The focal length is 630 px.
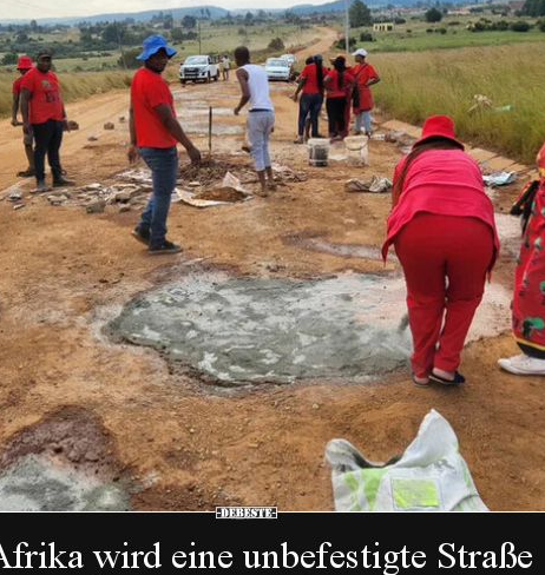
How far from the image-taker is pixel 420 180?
10.1ft

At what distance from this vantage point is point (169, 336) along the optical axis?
4.13 meters

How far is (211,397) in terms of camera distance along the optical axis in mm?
3475

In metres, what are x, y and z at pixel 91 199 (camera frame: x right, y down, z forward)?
(-2.21, -1.07, 7.67)

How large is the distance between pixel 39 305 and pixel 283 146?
299 inches

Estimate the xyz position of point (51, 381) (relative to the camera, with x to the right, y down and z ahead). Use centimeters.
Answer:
(-128, 54, 362)

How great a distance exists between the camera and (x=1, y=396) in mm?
3481

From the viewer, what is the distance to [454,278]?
3089mm

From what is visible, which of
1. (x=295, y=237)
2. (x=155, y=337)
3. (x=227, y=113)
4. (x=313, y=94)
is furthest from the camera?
(x=227, y=113)

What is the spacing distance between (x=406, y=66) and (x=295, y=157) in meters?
11.4

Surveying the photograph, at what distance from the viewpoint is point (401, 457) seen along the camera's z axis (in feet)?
8.62

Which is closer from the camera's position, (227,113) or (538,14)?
(227,113)

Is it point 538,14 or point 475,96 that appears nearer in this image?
point 475,96

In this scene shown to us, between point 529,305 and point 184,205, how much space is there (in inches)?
181

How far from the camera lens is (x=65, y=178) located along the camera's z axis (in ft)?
29.2

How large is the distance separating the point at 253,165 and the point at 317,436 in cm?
688

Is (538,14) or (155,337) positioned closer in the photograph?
(155,337)

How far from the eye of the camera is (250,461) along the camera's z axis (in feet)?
9.61

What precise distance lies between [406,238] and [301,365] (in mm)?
1114

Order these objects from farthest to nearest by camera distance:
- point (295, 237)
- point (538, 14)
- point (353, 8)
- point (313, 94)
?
point (353, 8) → point (538, 14) → point (313, 94) → point (295, 237)

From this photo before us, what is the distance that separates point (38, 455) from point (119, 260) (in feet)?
9.16

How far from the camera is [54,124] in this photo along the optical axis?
7.75 metres

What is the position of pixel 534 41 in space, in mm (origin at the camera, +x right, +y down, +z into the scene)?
(12830, -12031, 31851)
